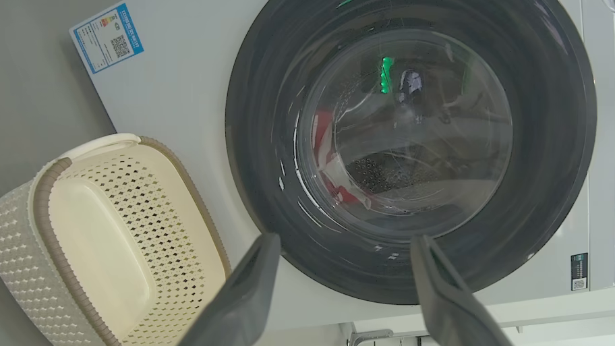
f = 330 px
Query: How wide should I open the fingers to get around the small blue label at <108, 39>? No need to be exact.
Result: 67 mm
